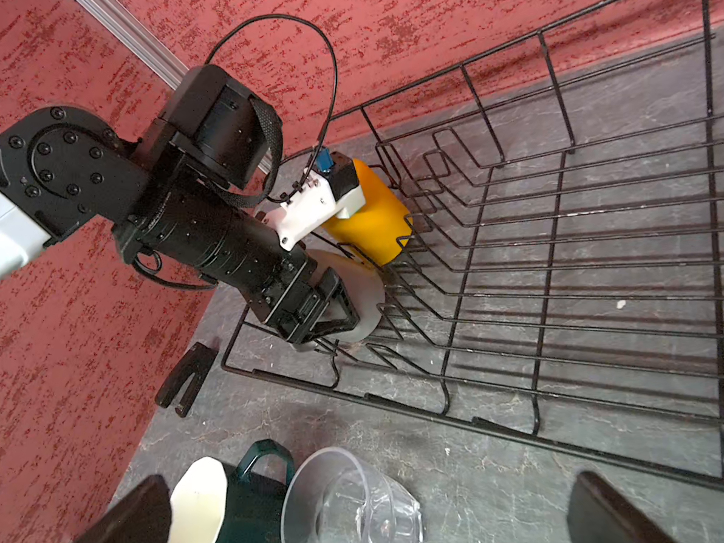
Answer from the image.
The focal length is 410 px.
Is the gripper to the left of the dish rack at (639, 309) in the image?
yes
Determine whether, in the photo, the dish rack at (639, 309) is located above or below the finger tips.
above
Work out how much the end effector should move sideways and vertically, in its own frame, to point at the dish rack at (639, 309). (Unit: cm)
right by 21.3 centimetres, down by 8.1 centimetres
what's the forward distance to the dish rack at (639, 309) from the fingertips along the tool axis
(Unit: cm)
21.0 centimetres
